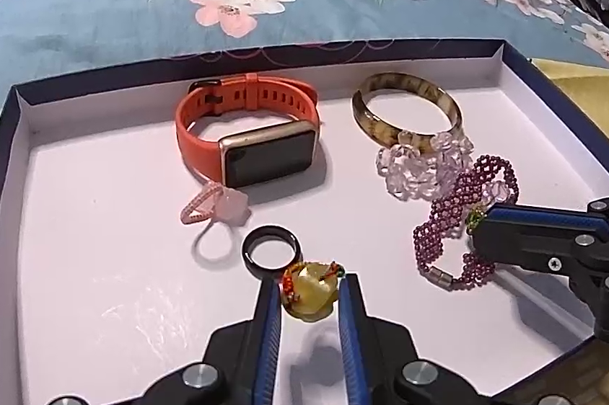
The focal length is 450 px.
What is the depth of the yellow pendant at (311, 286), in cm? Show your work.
True size ≈ 1.8 cm
Endpoints: (310, 322), (313, 262)
Size in the image = √((313 − 310)² + (322 − 262)²) = 60 px
Depth = focal length × true size ÷ size in the image = 450 × 1.8 ÷ 60 = 13.5 cm
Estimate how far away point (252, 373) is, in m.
0.08
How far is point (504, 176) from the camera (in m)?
0.19
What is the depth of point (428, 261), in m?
0.17
